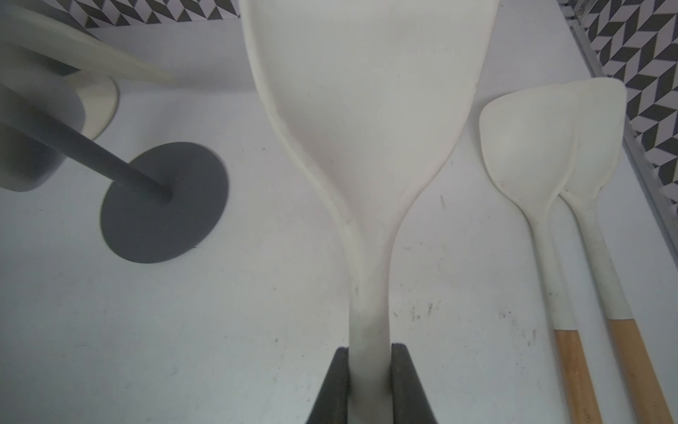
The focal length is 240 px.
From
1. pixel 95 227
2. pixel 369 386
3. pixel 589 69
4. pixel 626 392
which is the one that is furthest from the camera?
pixel 589 69

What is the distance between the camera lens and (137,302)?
0.24 meters

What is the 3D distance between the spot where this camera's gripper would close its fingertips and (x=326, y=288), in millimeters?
149

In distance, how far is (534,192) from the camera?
26.3 centimetres

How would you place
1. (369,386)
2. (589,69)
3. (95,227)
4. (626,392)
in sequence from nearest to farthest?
(369,386)
(626,392)
(95,227)
(589,69)

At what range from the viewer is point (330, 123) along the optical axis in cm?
8.6

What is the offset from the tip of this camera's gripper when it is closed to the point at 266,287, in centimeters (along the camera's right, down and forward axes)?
(-8.9, 1.4, 14.6)

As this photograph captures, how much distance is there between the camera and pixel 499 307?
0.756 ft

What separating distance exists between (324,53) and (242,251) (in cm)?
21.7

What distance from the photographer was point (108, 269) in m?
0.25

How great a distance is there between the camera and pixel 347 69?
0.288 feet

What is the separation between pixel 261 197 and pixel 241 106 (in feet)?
0.43

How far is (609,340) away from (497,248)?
0.12m

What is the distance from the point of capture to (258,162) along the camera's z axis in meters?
0.29

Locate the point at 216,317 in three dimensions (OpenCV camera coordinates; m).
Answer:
(-0.130, 0.090, 0.232)

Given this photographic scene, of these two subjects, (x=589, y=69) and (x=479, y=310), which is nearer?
(x=479, y=310)

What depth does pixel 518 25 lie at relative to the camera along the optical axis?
365 mm

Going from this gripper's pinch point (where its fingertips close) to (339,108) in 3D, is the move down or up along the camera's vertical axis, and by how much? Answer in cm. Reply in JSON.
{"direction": "up", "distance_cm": 8.9}

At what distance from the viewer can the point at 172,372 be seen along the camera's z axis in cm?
21.7

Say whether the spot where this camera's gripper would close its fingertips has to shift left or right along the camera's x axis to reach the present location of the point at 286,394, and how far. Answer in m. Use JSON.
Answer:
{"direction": "left", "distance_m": 0.061}

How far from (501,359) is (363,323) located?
0.21m

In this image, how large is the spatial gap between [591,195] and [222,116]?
44.0 cm

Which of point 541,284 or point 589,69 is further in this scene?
point 589,69

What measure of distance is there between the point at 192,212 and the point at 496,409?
34.8 centimetres

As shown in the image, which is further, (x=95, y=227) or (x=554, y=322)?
(x=95, y=227)

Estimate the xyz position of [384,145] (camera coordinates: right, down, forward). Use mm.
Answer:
(13, -26, 89)

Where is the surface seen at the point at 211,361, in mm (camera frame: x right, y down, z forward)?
(-128, 124, 220)
